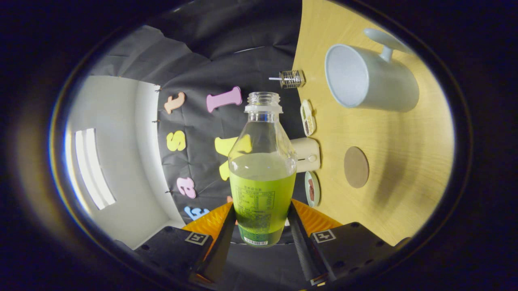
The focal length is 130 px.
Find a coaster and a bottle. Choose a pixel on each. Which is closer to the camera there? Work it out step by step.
Coaster: at (356, 167), depth ≈ 24.5 cm
Bottle: at (262, 173), depth ≈ 8.0 cm
Comparison: 8.0 < 24.5
Answer: bottle
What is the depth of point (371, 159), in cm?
18.3
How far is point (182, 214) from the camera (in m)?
1.01
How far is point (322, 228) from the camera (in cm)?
6.8
